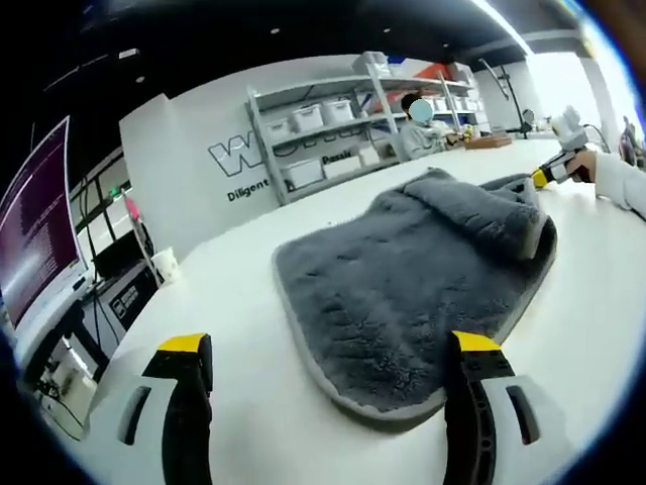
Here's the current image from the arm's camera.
Q: Please identify which of the point at [342, 68] and the point at [166, 220] is nearest the camera.
A: The point at [166, 220]
Q: How far does the camera sit from the point at [207, 214]?
A: 228 centimetres
Q: 100 centimetres — is the point at [320, 83] closer than that to the camera?
A: No
Q: What's the depth to the point at [295, 109]?
A: 238 centimetres
Q: Give the depth of the point at [408, 132] relative to the camera.
A: 151 centimetres
Q: What's the distance from my viewpoint to the point at [242, 190]?
A: 241 centimetres
Q: Let me check the distance from the point at [320, 83] to the point at [295, 109].
A: 58 centimetres
